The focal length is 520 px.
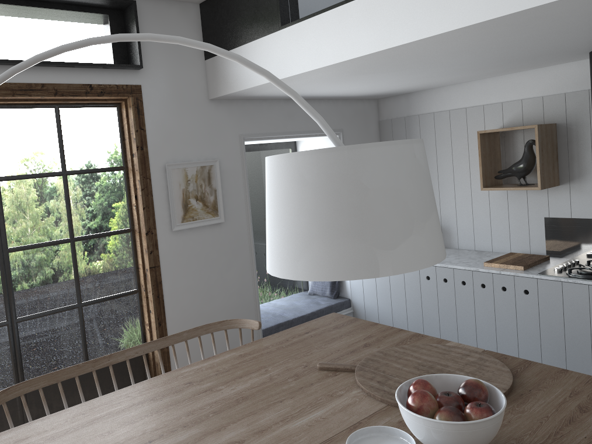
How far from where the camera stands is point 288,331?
2.78 m

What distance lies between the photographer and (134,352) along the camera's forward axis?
100 inches

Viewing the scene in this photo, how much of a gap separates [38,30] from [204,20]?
3.70 ft

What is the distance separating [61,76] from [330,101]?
231cm

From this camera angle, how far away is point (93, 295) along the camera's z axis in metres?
3.38

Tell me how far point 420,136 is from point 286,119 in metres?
1.27

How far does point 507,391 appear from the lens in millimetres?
1928

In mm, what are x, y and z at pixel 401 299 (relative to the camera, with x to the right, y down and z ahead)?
(875, 637, 4384)

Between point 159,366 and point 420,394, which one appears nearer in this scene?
point 420,394

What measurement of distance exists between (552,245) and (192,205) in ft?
8.79

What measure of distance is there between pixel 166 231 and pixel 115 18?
58.7 inches

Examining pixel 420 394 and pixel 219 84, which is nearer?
pixel 420 394

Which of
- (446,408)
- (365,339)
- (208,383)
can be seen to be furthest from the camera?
(365,339)

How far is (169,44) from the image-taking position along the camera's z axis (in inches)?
138

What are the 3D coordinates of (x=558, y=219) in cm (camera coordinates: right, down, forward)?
(192, -2, 390)

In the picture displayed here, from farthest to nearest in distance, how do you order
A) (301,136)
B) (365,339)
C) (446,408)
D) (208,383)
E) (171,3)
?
(301,136) → (171,3) → (365,339) → (208,383) → (446,408)

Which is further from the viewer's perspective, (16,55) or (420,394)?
(16,55)

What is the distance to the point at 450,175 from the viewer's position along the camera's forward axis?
450 cm

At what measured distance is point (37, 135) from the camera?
122 inches

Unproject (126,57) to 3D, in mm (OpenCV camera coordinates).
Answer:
(-1165, -1128, 3427)

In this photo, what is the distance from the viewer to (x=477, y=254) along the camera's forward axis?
4.30 metres

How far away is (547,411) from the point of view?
5.91 ft

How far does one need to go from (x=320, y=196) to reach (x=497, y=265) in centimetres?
301
